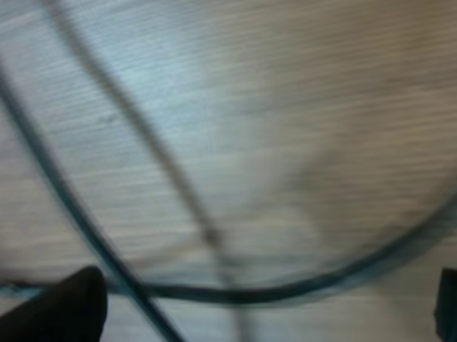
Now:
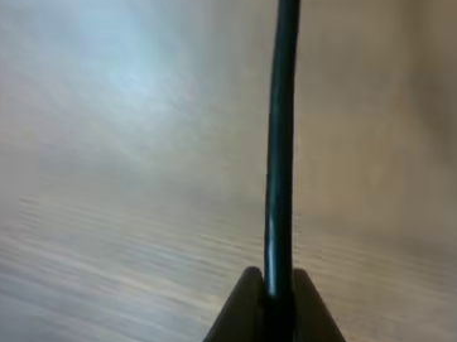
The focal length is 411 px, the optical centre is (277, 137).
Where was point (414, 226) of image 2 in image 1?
out of view
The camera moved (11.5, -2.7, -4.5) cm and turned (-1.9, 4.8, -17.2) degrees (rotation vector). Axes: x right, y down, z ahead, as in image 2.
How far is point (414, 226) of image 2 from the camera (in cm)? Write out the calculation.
Match in image 1: out of view, so can't triangulate
Depth ≈ 14.8 cm
